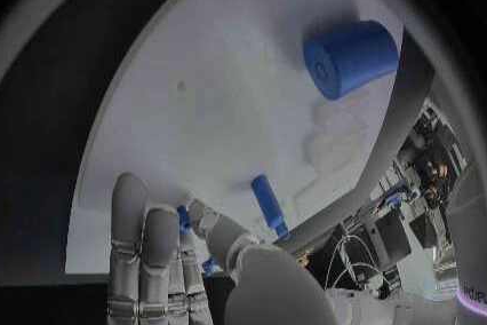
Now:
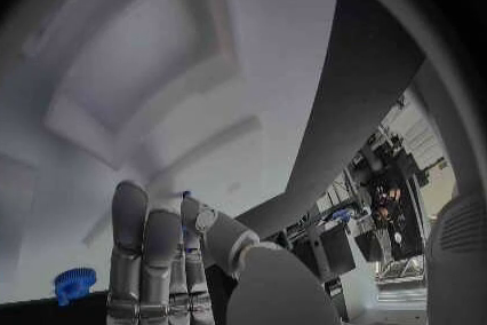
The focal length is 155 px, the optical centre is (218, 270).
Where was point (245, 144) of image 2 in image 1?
[347, 167]
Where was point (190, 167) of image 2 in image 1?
[324, 179]
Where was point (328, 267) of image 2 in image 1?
[386, 254]
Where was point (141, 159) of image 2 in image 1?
[313, 174]
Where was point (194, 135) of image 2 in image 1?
[332, 165]
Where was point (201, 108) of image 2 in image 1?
[339, 154]
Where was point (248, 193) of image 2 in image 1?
[337, 191]
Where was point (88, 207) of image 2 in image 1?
[280, 195]
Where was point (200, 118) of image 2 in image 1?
[337, 158]
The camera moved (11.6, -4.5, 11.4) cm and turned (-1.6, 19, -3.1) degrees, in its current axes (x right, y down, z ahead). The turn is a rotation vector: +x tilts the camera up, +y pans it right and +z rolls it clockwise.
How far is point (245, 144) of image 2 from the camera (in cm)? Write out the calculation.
Match in image 1: (347, 167)
Lens distortion: too large to triangulate
Estimated depth ≈ 10.2 cm
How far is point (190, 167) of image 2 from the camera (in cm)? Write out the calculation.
Match in image 1: (324, 179)
Lens distortion: too large to triangulate
Estimated depth ≈ 10.7 cm
